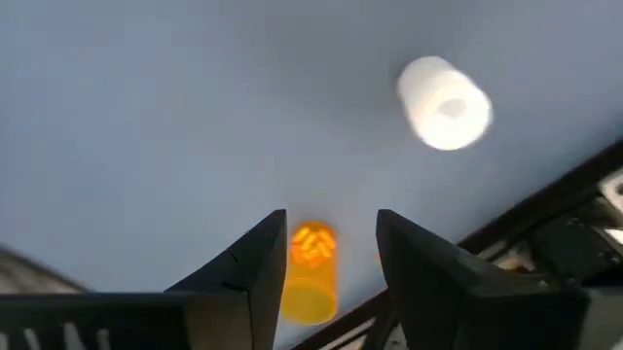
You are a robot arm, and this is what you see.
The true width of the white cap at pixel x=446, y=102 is 3.3 cm.
